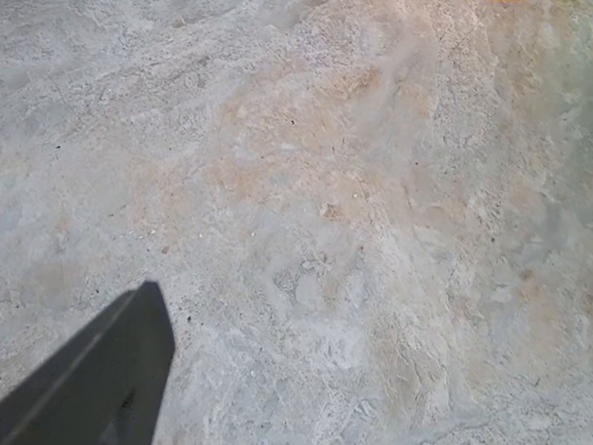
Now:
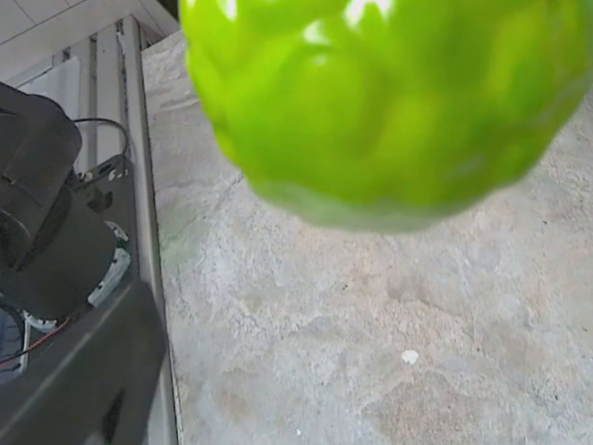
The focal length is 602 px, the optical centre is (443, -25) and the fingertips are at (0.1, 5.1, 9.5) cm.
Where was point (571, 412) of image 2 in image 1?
[112, 292]
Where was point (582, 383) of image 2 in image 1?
[117, 261]
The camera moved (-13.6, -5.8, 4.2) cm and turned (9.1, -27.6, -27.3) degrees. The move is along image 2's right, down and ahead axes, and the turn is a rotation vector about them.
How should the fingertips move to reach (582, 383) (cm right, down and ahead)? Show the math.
Match in image 1: (117, 261)
Lens distortion: small
Corrected for the turn = (117, 261) rotated by (-9.1, 27.6, 27.3) degrees = (314, 220)
Parallax in x = 314 - 582 = -268 px
Pixels from centre = 314 - 443 = -129 px
Depth = (focal length * move right - pixels from centre * move ahead) / parallax = (602 * (-13.6) - (-129) * 4.2) / (-268) = (-8187.2 - (-541.8)) / (-268) = -7645.4 / (-268) = 28.5 cm
Right of the camera ≈ 6.6 cm
Down from the camera ≈ 18.0 cm
From the fingertips = (right, down, depth) - fingertips = (6.6, 18.0, 28.5) - (0.1, 5.1, 9.5) = (6.5, 12.9, 19.0) cm
Is that point where the fingertips would close? no
